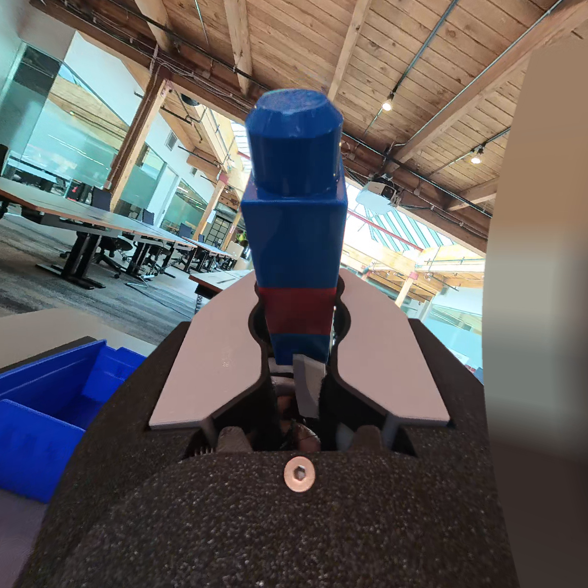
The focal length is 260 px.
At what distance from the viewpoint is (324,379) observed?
0.146 m

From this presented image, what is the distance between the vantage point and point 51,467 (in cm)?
30.0

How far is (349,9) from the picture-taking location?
7.613ft

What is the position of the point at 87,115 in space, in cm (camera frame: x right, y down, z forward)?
(-359.5, -312.1, 465.9)

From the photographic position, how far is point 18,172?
430.8cm

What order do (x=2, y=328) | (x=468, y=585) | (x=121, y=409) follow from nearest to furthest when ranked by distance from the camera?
(x=468, y=585), (x=121, y=409), (x=2, y=328)

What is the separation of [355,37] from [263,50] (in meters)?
1.577

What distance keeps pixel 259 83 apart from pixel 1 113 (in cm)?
393.8

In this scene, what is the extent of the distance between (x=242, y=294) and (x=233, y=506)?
71 millimetres

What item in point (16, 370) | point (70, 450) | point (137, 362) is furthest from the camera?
point (137, 362)

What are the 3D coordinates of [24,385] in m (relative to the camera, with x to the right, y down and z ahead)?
(-0.345, 0.116, 0.350)

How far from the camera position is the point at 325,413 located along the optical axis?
6.31 inches

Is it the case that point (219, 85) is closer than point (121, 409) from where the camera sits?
No

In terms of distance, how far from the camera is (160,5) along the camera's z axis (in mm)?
3296

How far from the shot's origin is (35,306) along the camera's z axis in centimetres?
208.8

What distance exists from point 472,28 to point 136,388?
127.95 inches

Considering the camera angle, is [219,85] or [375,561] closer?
[375,561]

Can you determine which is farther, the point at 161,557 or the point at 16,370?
the point at 16,370

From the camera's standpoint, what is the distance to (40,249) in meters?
3.368

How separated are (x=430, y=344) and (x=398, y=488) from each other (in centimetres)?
4.6

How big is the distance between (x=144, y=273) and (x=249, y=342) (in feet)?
15.279

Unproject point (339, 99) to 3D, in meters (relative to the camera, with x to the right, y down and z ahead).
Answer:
(0.608, -2.586, 3.456)

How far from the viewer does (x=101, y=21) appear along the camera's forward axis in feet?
12.385
